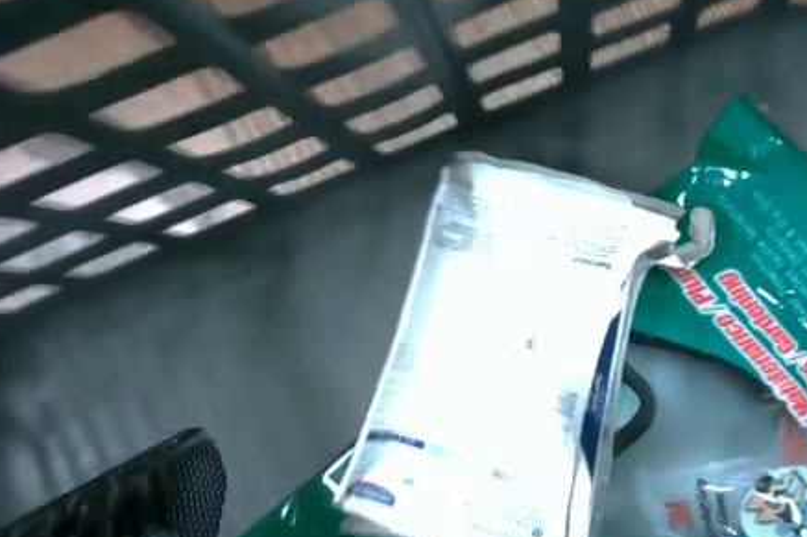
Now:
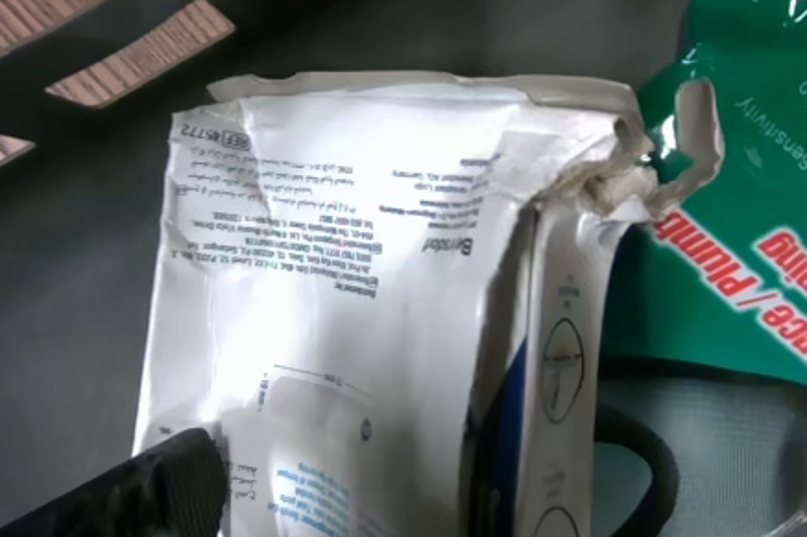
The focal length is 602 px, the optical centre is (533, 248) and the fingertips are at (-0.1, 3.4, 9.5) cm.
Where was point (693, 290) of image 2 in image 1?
[677, 298]
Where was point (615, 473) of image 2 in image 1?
[623, 398]
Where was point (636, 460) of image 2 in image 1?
[632, 393]
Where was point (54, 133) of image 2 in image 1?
[364, 163]
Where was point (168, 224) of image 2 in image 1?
[433, 225]
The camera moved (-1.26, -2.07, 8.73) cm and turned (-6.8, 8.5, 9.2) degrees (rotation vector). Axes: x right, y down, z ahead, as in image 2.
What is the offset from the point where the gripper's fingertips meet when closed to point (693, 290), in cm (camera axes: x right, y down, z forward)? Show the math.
Same point in image 1: (677, 298)
Lens distortion: small
Without the rotation = (677, 298) rotated by (6.8, -8.5, -9.2) degrees = (586, 210)
Parallax in x = 586 - 693 = -107 px
Pixels from centre = 586 - 533 = 53 px
Depth = (focal length · move right - pixels from centre · move ahead) / parallax = (602 · (-1.26) - 53 · 8.73) / (-107) = (-758.52 - 462.69) / (-107) = -1221.21 / (-107) = 11.4 cm
Right of the camera = (x - centre x) · depth / focal length = (693 - 533) · 11.4 / 602 = 3.0 cm
Down from the camera = (y - centre y) · depth / focal length = (290 - 248) · 11.4 / 602 = 0.8 cm
Offset = (right, down, depth) - fingertips = (3.0, 0.8, 11.4) - (-0.1, 3.4, 9.5) = (3.1, -2.6, 1.9) cm
Between the fingers? no
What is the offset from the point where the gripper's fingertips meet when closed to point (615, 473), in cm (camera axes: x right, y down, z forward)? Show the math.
Same point in image 1: (623, 398)
Lens distortion: small
Without the rotation = (623, 398) rotated by (6.8, -8.5, -9.2) degrees = (549, 314)
Parallax in y = 314 - 473 = -159 px
Pixels from centre = 314 - 248 = 66 px
Depth = (focal length · move down - pixels from centre · move ahead) / parallax = (602 · (-2.07) - 66 · 8.73) / (-159) = (-1246.14 - 576.18) / (-159) = -1822.32 / (-159) = 11.5 cm
Right of the camera = (x - centre x) · depth / focal length = (615 - 533) · 11.5 / 602 = 1.6 cm
Down from the camera = (y - centre y) · depth / focal length = (473 - 248) · 11.5 / 602 = 4.3 cm
Offset = (right, down, depth) - fingertips = (1.6, 4.3, 11.5) - (-0.1, 3.4, 9.5) = (1.7, 0.9, 2.0) cm
Between the fingers? maybe
